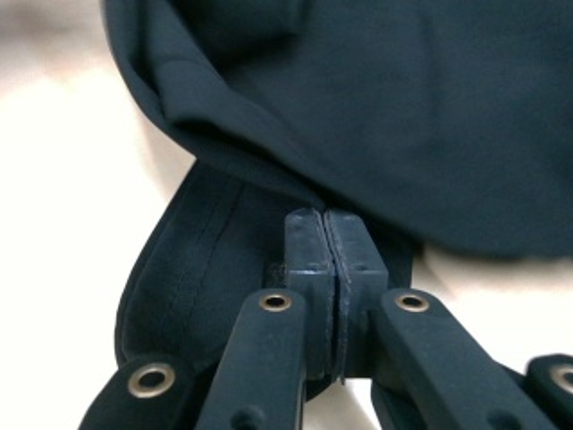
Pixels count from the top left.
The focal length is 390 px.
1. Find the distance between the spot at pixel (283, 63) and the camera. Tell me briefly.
The depth of the spot at pixel (283, 63) is 181 millimetres.
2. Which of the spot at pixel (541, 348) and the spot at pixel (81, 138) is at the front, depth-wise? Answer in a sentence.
In the depth comparison of the spot at pixel (541, 348) and the spot at pixel (81, 138), the closer one is the spot at pixel (541, 348).
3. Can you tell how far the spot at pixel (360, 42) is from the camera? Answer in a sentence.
The scene depth at the spot at pixel (360, 42) is 180 millimetres.
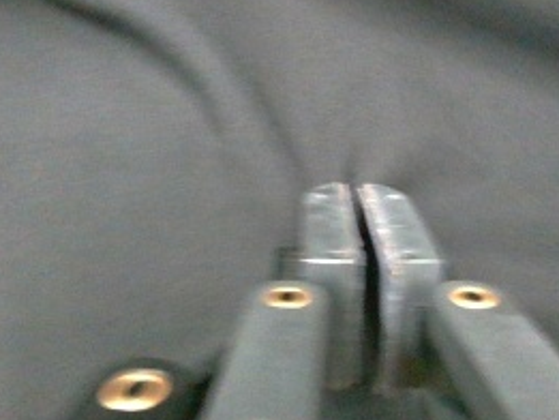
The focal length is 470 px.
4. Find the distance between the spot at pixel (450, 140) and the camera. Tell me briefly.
The depth of the spot at pixel (450, 140) is 141 millimetres.
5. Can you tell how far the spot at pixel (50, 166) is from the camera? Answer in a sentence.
The scene depth at the spot at pixel (50, 166) is 152 millimetres.
